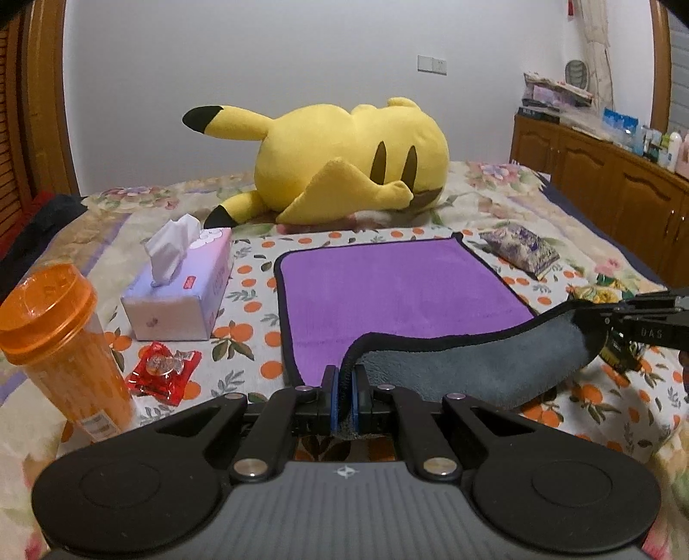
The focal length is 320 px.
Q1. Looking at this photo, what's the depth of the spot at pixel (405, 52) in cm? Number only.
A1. 128.5

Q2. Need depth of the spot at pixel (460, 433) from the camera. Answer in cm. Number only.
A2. 7.7

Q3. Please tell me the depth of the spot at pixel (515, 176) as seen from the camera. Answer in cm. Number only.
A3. 91.8

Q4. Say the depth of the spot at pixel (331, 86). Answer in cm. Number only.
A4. 134.7

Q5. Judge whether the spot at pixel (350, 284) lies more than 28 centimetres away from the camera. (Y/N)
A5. Y.

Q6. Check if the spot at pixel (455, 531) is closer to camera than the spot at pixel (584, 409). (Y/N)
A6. Y.

